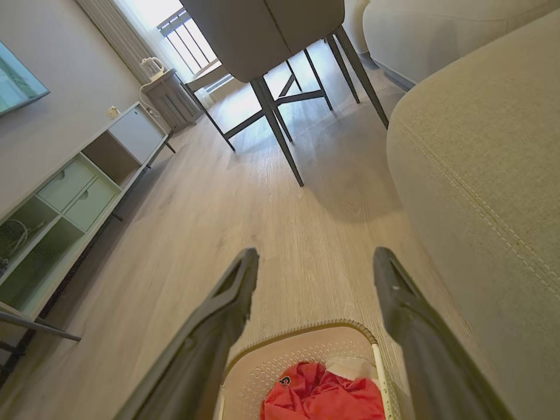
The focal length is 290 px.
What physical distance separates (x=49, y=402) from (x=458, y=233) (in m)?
1.406

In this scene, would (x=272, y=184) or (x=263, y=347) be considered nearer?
(x=263, y=347)

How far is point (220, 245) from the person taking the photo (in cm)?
114.3

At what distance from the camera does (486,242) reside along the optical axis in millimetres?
243

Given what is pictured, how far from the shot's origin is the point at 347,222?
0.829 meters

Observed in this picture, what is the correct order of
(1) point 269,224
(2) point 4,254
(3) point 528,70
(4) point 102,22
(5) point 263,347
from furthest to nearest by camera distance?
(4) point 102,22 → (2) point 4,254 → (1) point 269,224 → (5) point 263,347 → (3) point 528,70

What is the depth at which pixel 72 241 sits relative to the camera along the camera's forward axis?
1.699 meters

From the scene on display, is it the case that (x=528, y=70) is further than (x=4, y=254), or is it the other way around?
(x=4, y=254)

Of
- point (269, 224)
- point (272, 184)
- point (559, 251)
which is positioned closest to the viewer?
point (559, 251)

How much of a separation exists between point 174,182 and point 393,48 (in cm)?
163.1

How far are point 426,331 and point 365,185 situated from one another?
873 millimetres

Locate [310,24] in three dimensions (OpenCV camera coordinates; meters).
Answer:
(0.089, -0.549, 0.830)

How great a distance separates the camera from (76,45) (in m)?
2.698

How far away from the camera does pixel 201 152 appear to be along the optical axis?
2.301m

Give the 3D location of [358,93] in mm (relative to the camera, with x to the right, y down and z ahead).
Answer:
(409, -610, 1455)

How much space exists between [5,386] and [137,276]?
2.501 feet

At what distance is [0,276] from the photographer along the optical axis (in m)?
1.375

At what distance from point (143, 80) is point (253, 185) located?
2627 millimetres

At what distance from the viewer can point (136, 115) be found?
2.433 m

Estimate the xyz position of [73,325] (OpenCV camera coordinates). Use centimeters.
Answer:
(-93.5, 52.4, 139.4)

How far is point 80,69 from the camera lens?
8.622 feet

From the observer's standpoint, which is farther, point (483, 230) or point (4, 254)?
point (4, 254)

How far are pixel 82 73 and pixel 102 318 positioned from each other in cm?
233.8
